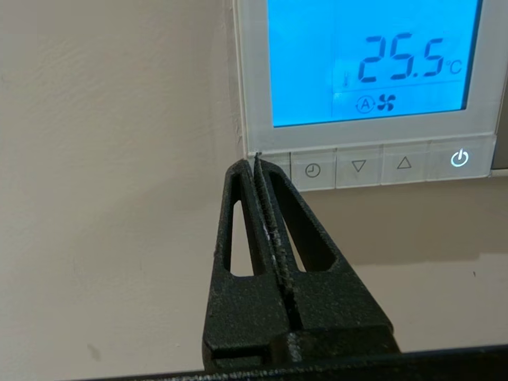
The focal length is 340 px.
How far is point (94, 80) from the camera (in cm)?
12.5
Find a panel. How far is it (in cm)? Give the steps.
Pixel: (253, 80)
Edges: (242, 97), (507, 77)
Size in pixels = sqrt((507 - 242)^2 + (97 - 77)^2) = 266 px
Real size: about 8.2 cm
Distance from the camera = focal length * real size / size in pixels = 340 * 8.2 / 266 = 10.5 cm
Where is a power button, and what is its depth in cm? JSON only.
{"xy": [459, 158], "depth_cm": 11.3}
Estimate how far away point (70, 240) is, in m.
0.148
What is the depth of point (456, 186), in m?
0.132
